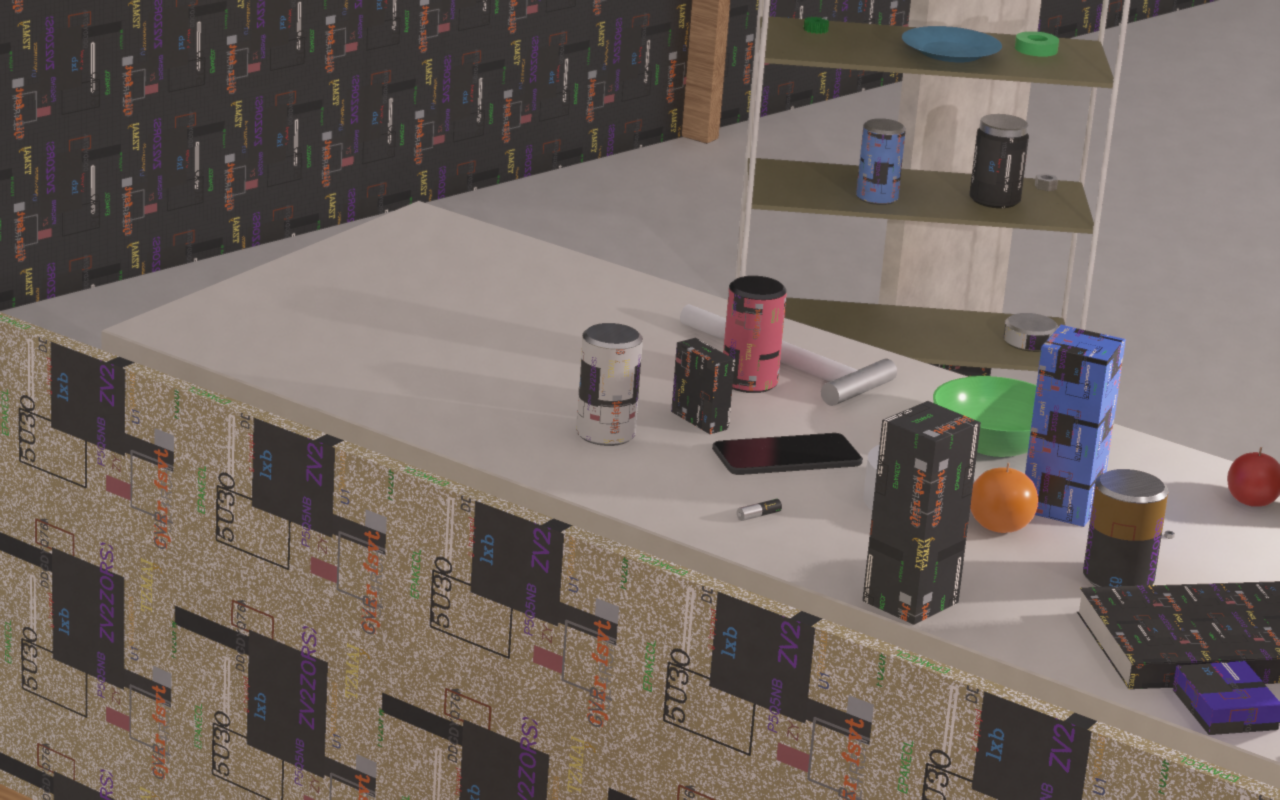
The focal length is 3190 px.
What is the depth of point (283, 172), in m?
5.90
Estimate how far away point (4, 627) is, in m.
3.57
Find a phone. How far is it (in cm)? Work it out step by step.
Position in the image: (787, 453)
Edges: (719, 458), (854, 448)
Size in pixels = √((854 − 719)² + (458 − 448)²) = 135 px
Real size ≈ 15.6 cm
Depth = focal length × real size / size in pixels = 3190 × 15.6 / 135 = 368.6 cm
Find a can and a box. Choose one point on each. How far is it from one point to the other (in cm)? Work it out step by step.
Can: pixel (1125, 529), depth ≈ 321.9 cm
Box: pixel (920, 511), depth ≈ 311.3 cm
Difference across the image ≈ 21.8 cm
Depth difference = 321.9 − 311.3 = 10.6 cm
Distance = √(difference across the image² + depth difference²) = √(21.8² + 10.6²) = 24.2 cm
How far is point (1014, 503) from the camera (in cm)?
332.5
